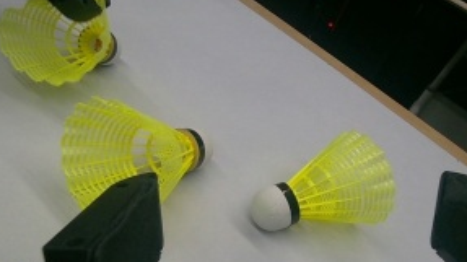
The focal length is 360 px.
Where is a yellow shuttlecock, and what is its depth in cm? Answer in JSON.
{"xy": [342, 189], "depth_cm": 20.8}
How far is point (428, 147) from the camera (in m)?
0.403
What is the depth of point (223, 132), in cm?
27.0
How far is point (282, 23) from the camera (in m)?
0.568
